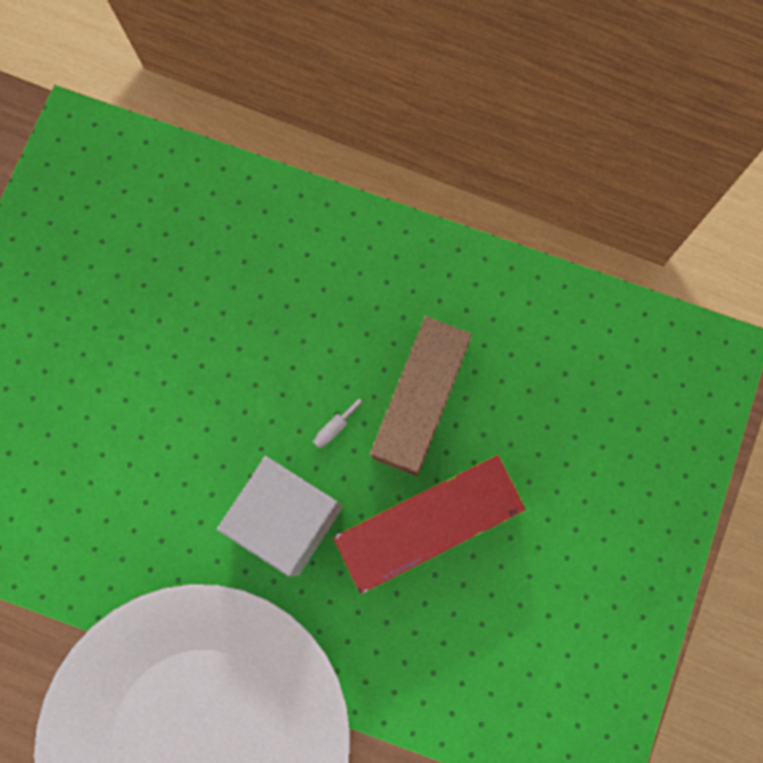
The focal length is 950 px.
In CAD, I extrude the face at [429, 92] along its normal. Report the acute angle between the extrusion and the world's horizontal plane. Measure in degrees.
0

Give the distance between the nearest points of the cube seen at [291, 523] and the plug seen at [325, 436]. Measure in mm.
25

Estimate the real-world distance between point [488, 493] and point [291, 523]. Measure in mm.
125

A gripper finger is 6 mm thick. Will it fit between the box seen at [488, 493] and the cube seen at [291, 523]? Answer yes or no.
Yes

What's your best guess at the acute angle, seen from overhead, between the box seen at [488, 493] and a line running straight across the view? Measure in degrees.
26

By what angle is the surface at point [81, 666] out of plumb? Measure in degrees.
64

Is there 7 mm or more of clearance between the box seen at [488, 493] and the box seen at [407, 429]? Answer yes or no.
Yes

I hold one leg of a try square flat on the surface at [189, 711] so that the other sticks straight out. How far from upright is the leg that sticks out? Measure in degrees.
0

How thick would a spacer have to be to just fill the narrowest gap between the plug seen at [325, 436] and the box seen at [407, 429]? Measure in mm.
20

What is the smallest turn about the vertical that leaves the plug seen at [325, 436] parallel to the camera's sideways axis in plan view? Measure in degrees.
46

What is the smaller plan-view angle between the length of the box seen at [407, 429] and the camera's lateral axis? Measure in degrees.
68

